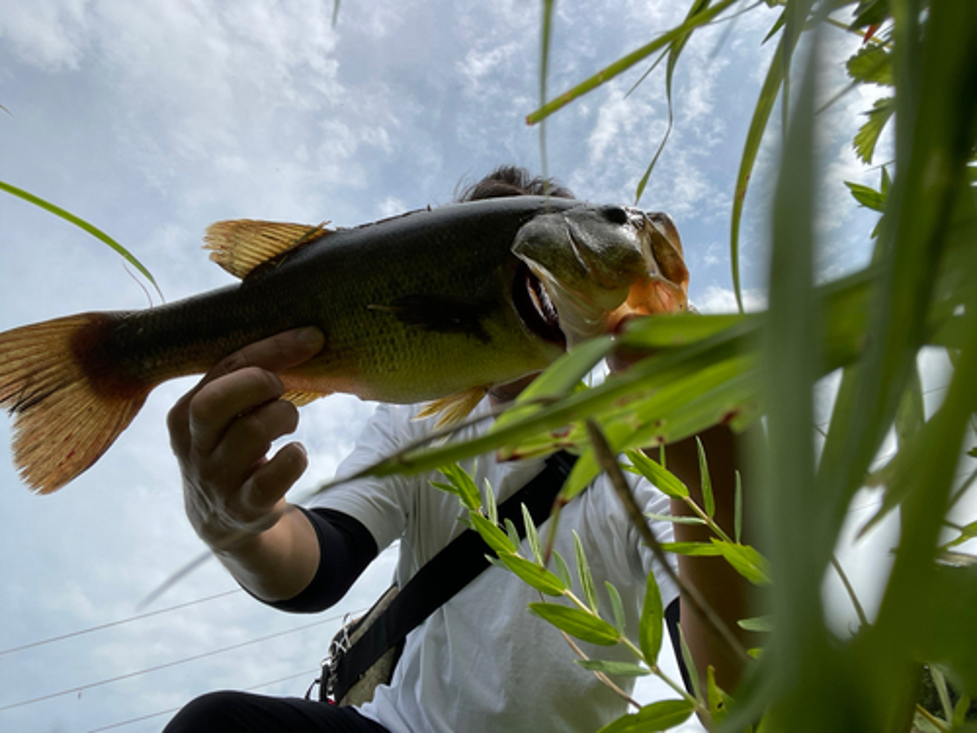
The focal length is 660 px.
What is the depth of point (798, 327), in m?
0.222
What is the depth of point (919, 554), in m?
0.217
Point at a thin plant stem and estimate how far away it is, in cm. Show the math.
Location: (655, 542)
Opposite edges: (587, 421), (745, 661)
Apparent size = √((745 − 587)² + (661 − 421)²) = 287 px
Physical size ≈ 11.7 cm
Depth = focal length × physical size / apparent size = 660 × 11.7 / 287 = 26.9 cm
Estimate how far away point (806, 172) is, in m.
0.220
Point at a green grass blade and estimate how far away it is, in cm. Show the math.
Location: (794, 403)
Opposite edges: (788, 16), (794, 726)
Apparent size = √((794 − 788)² + (726 − 16)²) = 710 px
Physical size ≈ 23.5 cm
Depth = focal length × physical size / apparent size = 660 × 23.5 / 710 = 21.8 cm
